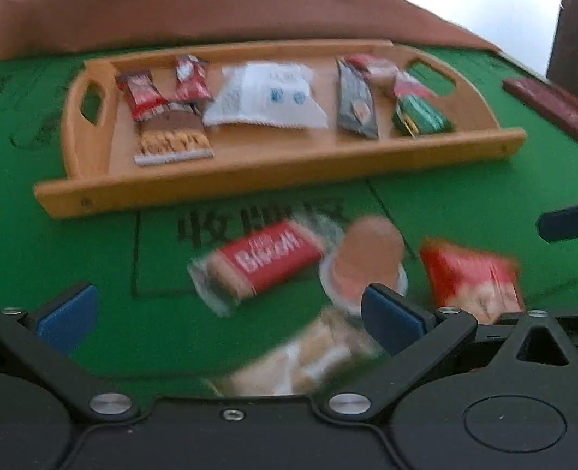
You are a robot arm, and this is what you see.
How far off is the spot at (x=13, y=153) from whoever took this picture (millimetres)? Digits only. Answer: 295
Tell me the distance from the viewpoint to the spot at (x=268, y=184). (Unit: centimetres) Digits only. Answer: 26.5
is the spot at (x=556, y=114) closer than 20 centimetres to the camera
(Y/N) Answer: N
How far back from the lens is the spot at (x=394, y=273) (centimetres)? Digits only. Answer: 19.9
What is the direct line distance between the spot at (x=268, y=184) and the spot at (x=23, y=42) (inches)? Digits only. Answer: 19.8
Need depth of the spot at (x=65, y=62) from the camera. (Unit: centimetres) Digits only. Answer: 47.0
